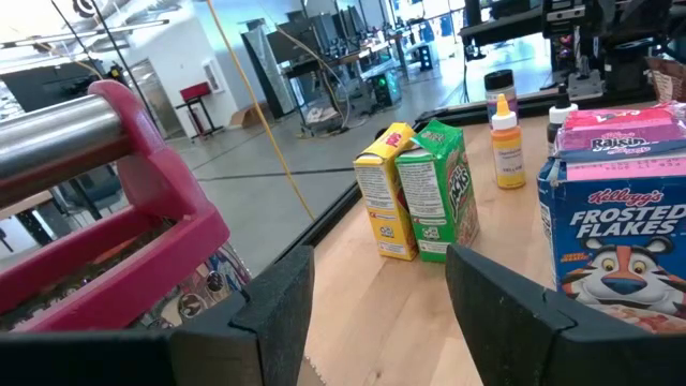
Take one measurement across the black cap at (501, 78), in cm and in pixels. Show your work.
True size ≈ 4.1 cm
Opposite edges: (485, 82), (512, 77)
Apparent size = √((512 - 485)² + (82 - 77)²) = 27 px
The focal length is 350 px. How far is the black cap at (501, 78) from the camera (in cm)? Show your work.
Depth = focal length · true size / apparent size = 350 · 4.1 / 27 = 53.1 cm
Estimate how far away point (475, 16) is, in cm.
119.0
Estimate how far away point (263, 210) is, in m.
3.037
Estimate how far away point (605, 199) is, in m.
0.195
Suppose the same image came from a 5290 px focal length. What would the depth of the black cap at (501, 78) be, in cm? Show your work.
Depth = focal length · true size / apparent size = 5290 · 4.1 / 27 = 803.3 cm
